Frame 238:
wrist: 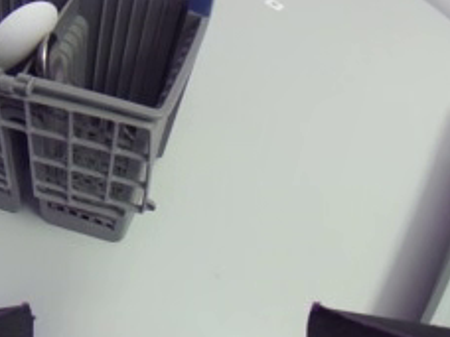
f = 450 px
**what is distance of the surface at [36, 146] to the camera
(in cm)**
17.6

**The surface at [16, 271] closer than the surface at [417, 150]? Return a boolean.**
True

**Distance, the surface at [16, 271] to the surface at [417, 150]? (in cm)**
33.2

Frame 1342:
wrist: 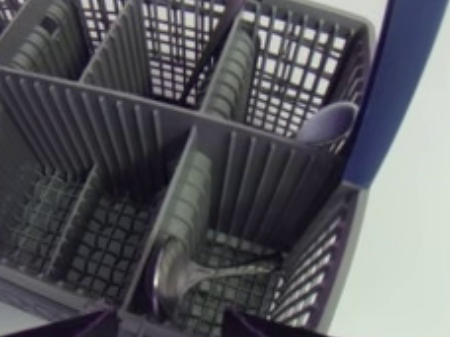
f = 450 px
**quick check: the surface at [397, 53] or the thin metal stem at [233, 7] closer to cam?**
surface at [397, 53]

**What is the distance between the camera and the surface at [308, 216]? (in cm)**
18.8

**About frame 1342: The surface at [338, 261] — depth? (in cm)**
13.6

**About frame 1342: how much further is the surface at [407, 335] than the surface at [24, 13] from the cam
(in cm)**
4.6

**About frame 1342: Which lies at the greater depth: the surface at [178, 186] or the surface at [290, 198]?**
surface at [290, 198]

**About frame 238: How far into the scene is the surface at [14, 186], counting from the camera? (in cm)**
21.4

